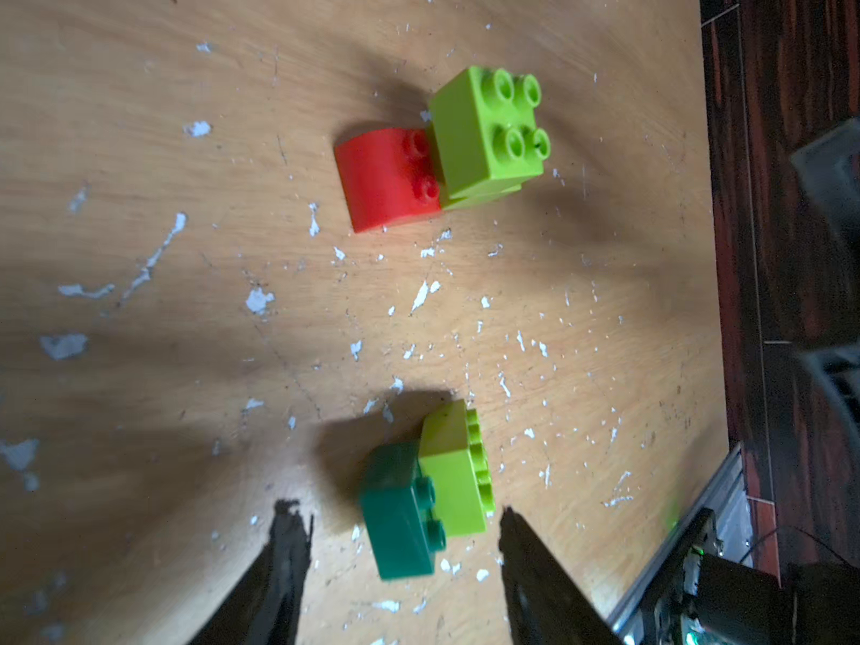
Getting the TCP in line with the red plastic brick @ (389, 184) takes 2 mm left and 71 mm up.
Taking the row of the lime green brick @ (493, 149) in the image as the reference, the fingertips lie below it.
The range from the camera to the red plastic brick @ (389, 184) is 138 mm.
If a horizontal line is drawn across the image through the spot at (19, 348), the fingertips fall below it.
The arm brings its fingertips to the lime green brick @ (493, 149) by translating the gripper 30 mm right, 83 mm up and 61 mm forward.
